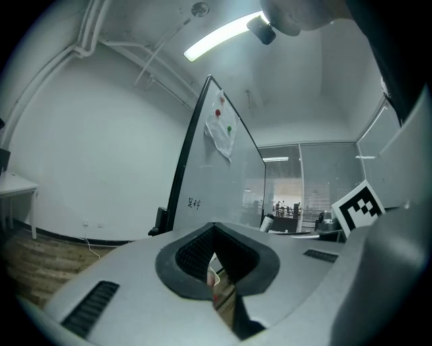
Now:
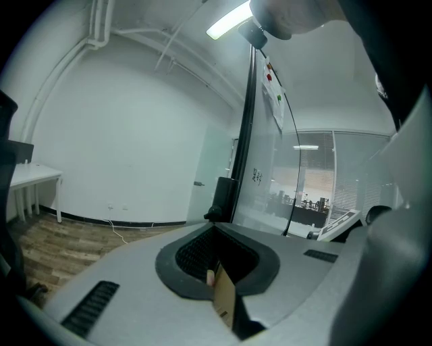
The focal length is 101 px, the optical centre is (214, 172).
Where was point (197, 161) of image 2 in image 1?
[172, 178]
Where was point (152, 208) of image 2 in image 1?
[127, 226]
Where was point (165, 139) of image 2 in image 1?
[139, 156]
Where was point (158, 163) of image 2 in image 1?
[132, 180]
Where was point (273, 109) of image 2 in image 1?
[218, 142]
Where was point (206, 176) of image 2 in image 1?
hidden
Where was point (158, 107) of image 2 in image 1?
[134, 123]
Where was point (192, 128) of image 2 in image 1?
[166, 145]
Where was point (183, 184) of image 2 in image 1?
[158, 200]
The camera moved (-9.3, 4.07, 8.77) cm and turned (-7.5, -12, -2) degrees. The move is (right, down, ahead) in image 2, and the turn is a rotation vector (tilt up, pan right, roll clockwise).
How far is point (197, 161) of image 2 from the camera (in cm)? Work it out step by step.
Same point in image 1: (172, 178)
Lens distortion: small
With the camera's turn undone = (172, 178) rotated by (7.5, 12, 2) degrees = (195, 164)
Shift in y = 164 - 161 = 3 px, too small to triangulate
Depth by eye: about 216.8 cm
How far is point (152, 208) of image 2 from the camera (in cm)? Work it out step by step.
Same point in image 1: (127, 226)
Lens distortion: too large to triangulate
Depth by eye: about 164.7 cm
